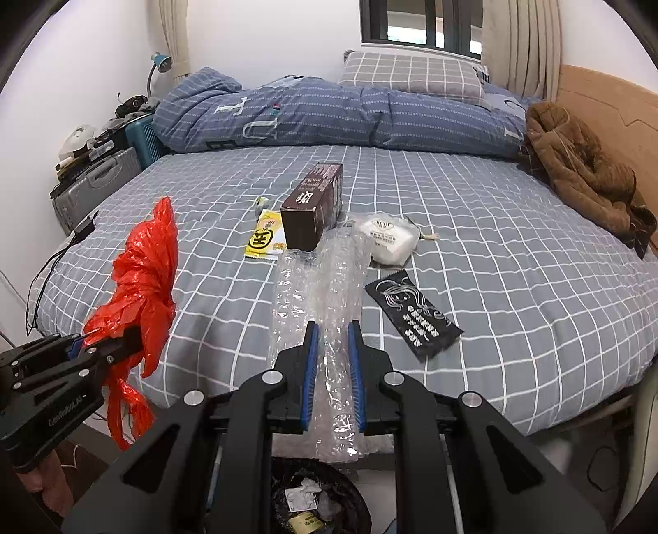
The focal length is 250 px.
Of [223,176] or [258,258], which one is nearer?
[258,258]

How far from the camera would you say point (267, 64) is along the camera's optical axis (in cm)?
97.8

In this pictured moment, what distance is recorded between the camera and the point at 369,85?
0.807 metres

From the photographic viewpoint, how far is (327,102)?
2.386 feet

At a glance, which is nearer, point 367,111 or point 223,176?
point 223,176

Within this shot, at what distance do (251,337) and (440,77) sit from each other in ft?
3.584

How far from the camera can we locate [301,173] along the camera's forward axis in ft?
2.041

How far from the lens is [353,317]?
0.439 ft

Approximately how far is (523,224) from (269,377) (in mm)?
545

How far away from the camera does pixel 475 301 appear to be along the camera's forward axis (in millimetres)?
287

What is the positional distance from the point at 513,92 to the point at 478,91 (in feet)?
1.617

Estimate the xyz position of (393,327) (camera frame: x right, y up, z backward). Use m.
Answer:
(0.062, -0.063, -0.258)

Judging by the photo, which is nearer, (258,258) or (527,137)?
(258,258)

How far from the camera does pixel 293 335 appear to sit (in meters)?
0.146

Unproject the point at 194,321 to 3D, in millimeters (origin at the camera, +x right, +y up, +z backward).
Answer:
(-170, -65, -268)

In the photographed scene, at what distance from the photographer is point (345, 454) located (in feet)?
0.314

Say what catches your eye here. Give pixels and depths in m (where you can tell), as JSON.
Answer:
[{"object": "grey checked bed", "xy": [514, 287], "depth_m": 0.301}, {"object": "brown coat", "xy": [584, 173]}, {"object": "black-lined trash bin", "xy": [317, 501]}, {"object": "white pouch", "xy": [388, 238], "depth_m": 0.331}, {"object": "black sachet", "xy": [413, 314], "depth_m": 0.270}, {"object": "yellow packet", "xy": [265, 238], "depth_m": 0.379}]

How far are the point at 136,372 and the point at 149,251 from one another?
21.3 centimetres
